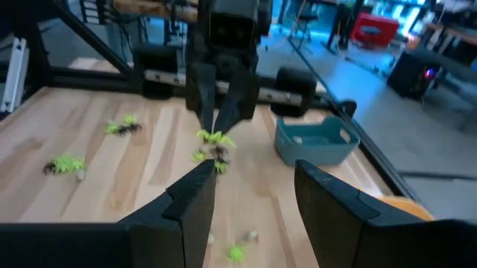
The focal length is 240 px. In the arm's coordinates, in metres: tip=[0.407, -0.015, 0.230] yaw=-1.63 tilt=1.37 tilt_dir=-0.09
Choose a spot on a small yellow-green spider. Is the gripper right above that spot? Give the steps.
Small yellow-green spider: pixel (235, 249)
Going straight down, the gripper lands: below the picture
Error right in the picture ≈ 0.022 m
Error up in the picture ≈ 0.100 m
Picture right, in the arm's axes = (cos(yaw), sin(yaw)) = (cos(-1.63), sin(-1.63)) = (-0.059, -0.998)
Picture up, in the arm's axes = (-sin(yaw), cos(yaw)) = (0.998, -0.059)
Move = error right * picture right + error up * picture up = 0.022 * (-0.059, -0.998) + 0.100 * (0.998, -0.059) = (0.099, -0.028) m
New position = tip + move = (0.407, -0.015) + (0.099, -0.028) = (0.506, -0.043) m
Length of the move = sqrt(0.099^2 + (-0.028)^2) = 0.103 m
Lined up (within 0.02 m)? 0.103 >= 0.02, so no
